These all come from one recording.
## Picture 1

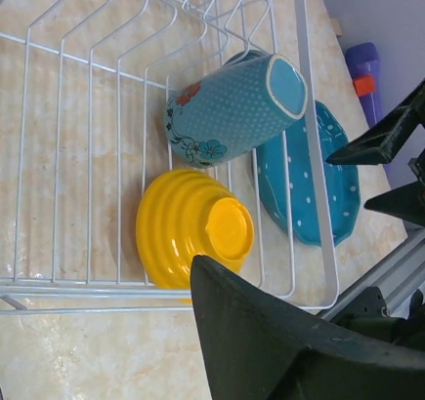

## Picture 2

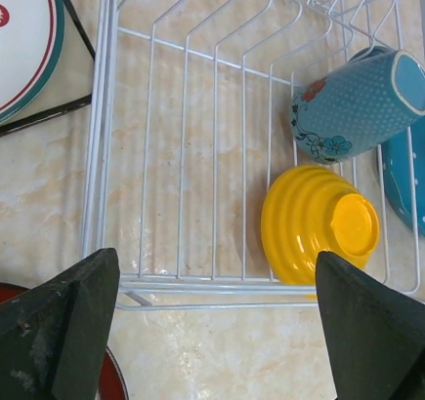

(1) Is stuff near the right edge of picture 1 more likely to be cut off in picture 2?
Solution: yes
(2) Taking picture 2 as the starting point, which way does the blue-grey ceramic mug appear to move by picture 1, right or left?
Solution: left
